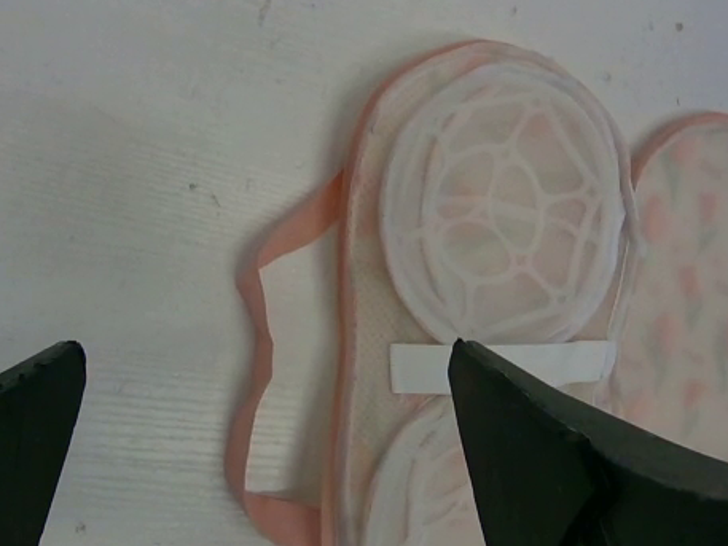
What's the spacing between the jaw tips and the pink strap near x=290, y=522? 17.9cm
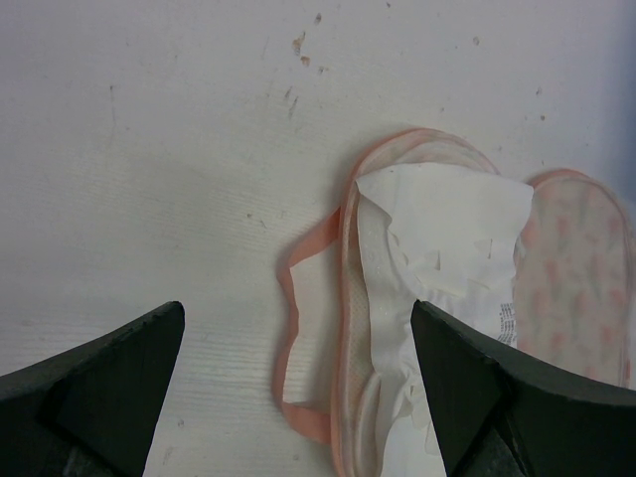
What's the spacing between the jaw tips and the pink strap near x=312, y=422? 18.8cm
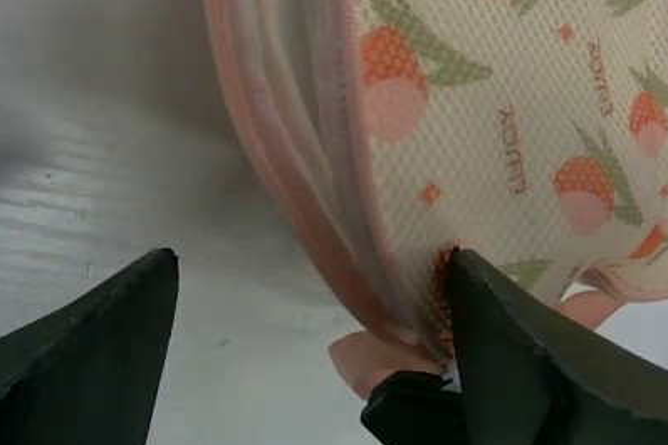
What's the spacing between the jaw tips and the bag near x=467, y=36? 6.1cm
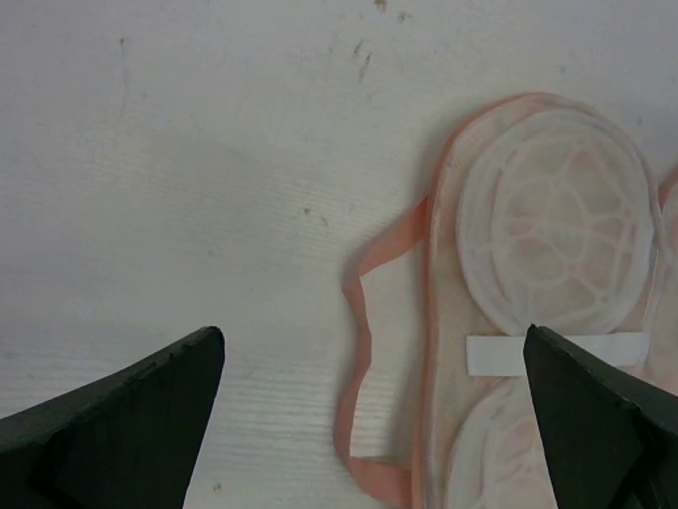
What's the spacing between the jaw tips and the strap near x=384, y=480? 18.5cm
